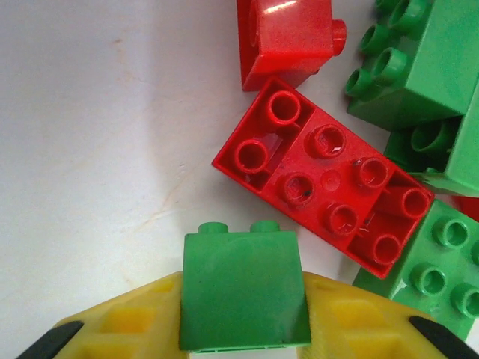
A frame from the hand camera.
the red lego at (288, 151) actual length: 6.2 centimeters
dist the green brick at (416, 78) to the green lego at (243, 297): 7.2 centimeters
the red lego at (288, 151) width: 3.1 centimeters
